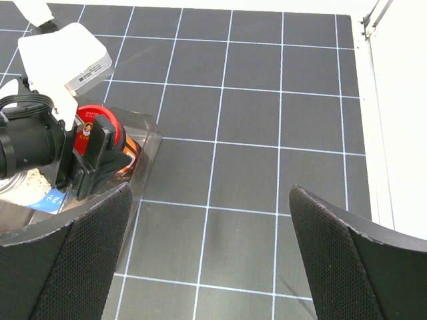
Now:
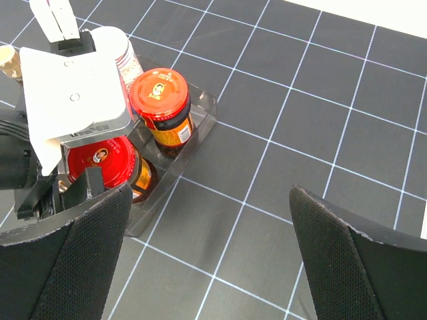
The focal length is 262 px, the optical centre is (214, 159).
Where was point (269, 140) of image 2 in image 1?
[215, 141]
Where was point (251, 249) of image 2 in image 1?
[226, 247]
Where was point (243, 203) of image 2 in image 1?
[206, 207]
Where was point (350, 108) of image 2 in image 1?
[280, 91]
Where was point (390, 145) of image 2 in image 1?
[323, 115]
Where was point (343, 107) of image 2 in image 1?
[274, 92]
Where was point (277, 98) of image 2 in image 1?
[212, 100]
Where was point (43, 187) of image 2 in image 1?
moved
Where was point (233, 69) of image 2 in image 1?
[165, 84]
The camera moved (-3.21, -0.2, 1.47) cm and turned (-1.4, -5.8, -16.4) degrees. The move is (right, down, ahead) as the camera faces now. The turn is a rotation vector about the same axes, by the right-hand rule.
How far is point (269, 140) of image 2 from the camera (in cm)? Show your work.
In image 1: (215, 141)
Lens distortion: small
Corrected for the turn = (215, 141) rotated by (1.4, 5.8, 16.4) degrees = (247, 139)
Disparity in x = 247 - 269 = -22 px
Pixels from centre = 247 - 214 = 33 px
Depth = (focal length * move right - pixels from centre * move ahead) / disparity = (262 * (-3.21) - 33 * 1.47) / (-22) = (-841.02 - 48.51) / (-22) = -889.53 / (-22) = 40.4 cm
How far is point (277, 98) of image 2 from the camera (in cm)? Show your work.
In image 1: (212, 100)
Lens distortion: small
Corrected for the turn = (212, 100) rotated by (1.4, 5.8, 16.4) degrees = (256, 99)
Disparity in x = 256 - 277 = -21 px
Pixels from centre = 256 - 214 = 42 px
Depth = (focal length * move right - pixels from centre * move ahead) / disparity = (262 * (-3.21) - 42 * 1.47) / (-21) = (-841.02 - 61.74) / (-21) = -902.76 / (-21) = 43.0 cm
